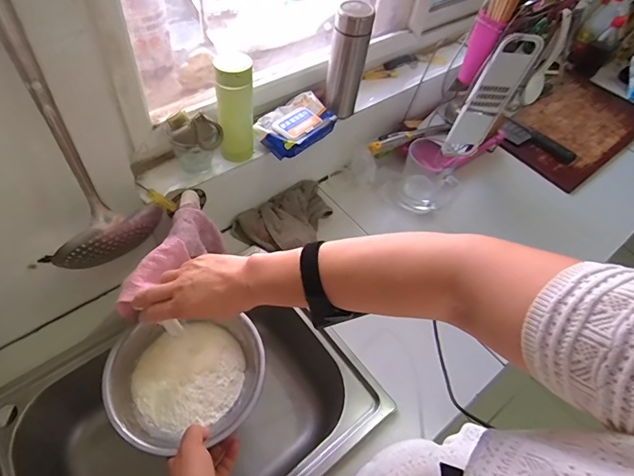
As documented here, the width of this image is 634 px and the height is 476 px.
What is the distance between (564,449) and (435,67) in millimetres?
948

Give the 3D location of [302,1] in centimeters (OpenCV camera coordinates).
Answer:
(-4.4, -67.7, 111.5)

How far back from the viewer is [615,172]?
1.169 metres

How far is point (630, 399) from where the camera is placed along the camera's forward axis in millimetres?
224

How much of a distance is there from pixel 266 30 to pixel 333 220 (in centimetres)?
64.0

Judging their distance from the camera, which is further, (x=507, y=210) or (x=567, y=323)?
(x=507, y=210)

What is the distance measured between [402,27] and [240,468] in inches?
40.95

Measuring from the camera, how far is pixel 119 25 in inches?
20.07

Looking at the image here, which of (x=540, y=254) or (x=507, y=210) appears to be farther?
(x=507, y=210)

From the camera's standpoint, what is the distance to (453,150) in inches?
37.16

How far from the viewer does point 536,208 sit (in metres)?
1.098

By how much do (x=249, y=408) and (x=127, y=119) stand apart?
474 mm

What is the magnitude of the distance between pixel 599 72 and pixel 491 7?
121.9 centimetres

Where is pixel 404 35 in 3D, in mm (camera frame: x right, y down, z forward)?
(214, -502, 991)

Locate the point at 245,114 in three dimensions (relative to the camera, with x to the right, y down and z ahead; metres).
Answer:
(-0.125, -0.215, 0.678)

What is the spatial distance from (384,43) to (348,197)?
386 mm

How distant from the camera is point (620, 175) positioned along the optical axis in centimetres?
116.6

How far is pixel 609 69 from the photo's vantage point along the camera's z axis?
5.347 feet

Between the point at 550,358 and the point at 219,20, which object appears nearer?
the point at 550,358

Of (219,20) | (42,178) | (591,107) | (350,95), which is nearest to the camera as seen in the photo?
(42,178)

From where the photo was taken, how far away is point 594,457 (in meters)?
0.255

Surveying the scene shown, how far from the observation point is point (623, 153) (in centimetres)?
123.4

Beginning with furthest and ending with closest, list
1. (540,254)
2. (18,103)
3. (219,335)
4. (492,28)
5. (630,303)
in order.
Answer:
1. (492,28)
2. (219,335)
3. (18,103)
4. (540,254)
5. (630,303)
